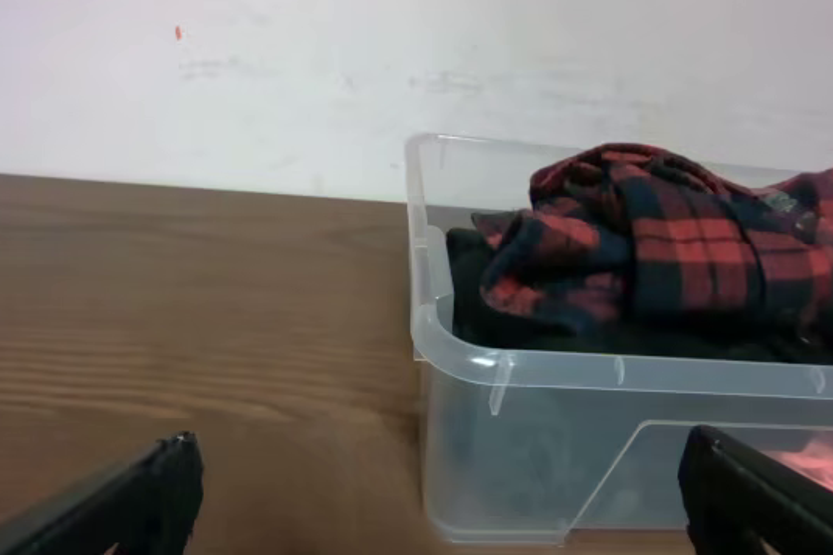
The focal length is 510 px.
**Question:** How far forward along the tool axis does the container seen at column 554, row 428 sit relative to the gripper's fingertips? [centimeters] A rough figure will do.
**Answer:** 9

**Question:** What left-right shift would put the TCP in line with the container? [centimeters] A rough figure will do. Count right as positive.
**Answer:** 5

